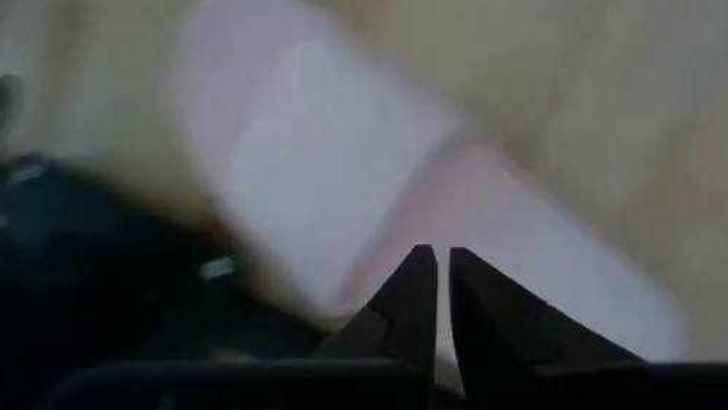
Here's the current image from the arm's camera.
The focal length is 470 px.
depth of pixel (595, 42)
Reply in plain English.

Along the camera's viewing axis, pixel (595, 42) is 20.4 cm out.

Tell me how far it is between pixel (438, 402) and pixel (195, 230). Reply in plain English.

Between pixel (438, 402) and pixel (195, 230), the distance is 14.7 cm.

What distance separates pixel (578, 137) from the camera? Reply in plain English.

The range from the camera to pixel (578, 137) is 21.2 cm.

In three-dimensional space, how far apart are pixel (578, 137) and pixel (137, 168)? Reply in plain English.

The vector from pixel (578, 137) to pixel (137, 168) has a length of 22.1 cm.

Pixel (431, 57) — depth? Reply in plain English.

The estimated depth of pixel (431, 57) from the camera is 21.7 cm.

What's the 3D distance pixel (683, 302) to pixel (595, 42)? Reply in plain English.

Between pixel (683, 302) and pixel (595, 42), the distance is 13.3 cm.

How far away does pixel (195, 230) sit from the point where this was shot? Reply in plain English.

Relative to the camera, pixel (195, 230) sits at a depth of 24.4 cm.

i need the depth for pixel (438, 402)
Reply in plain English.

From the viewpoint of this photo, pixel (438, 402) is 22.5 cm away.

